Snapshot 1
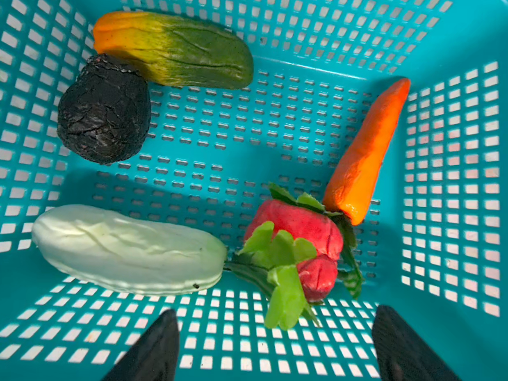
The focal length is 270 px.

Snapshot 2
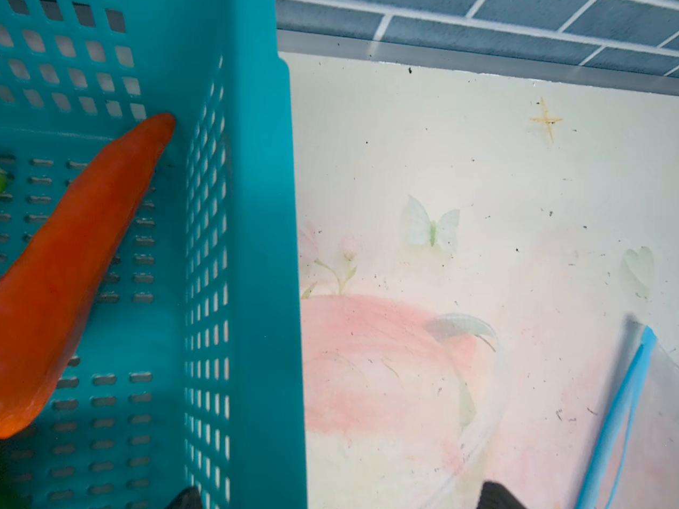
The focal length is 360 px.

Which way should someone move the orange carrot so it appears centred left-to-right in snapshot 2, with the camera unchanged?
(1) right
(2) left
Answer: 1
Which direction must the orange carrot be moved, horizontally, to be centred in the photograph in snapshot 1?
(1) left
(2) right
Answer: 1
